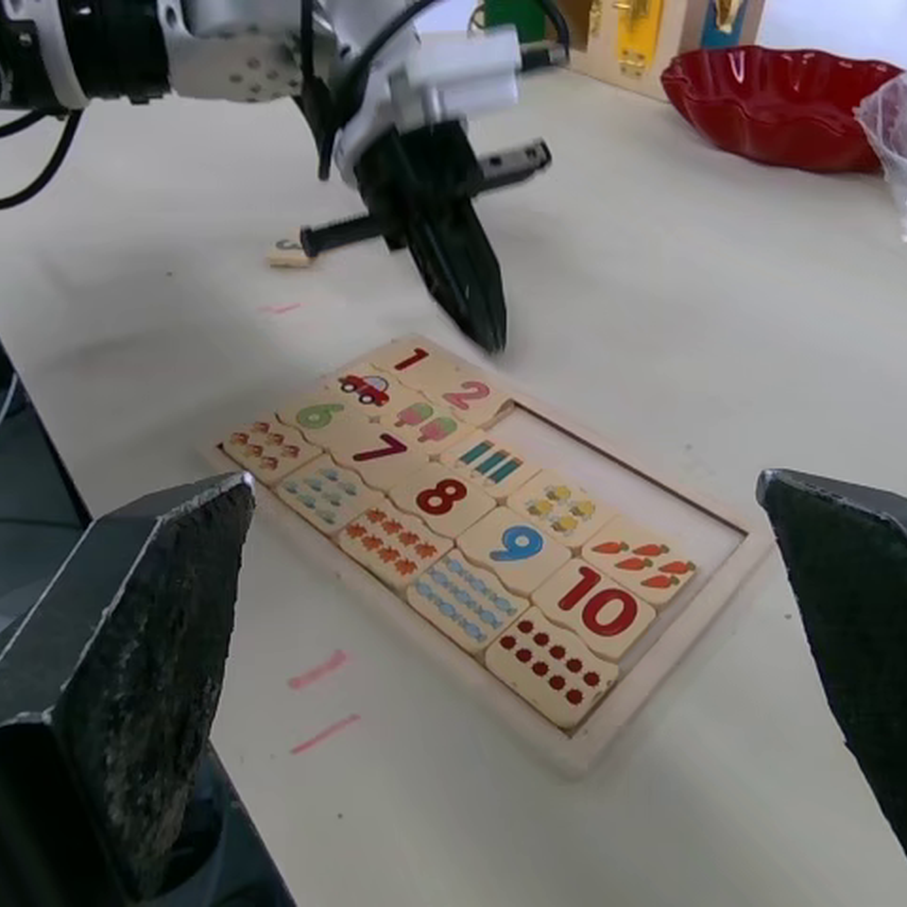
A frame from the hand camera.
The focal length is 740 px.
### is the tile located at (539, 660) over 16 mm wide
yep

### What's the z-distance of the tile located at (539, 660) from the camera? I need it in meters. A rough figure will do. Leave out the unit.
0.24

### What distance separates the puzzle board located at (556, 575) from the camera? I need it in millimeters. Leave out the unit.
262

